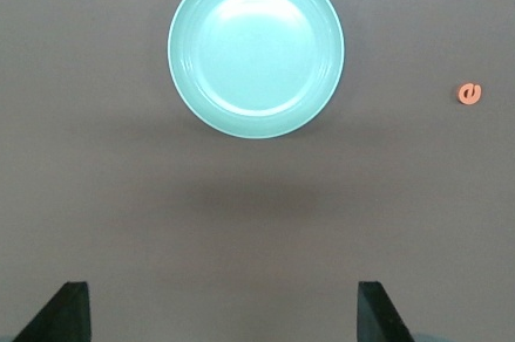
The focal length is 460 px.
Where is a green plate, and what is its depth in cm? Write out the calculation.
Position in the image: (256, 38)
Edges: (168, 49), (343, 49)
Size in the image = 343 - 168 = 175 px
Physical size ~ 19.5 cm
Depth = focal length * physical size / size in the image = 460 * 19.5 / 175 = 51.3 cm
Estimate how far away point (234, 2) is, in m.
0.52
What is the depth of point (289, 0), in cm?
51.6
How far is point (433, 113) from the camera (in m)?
0.54
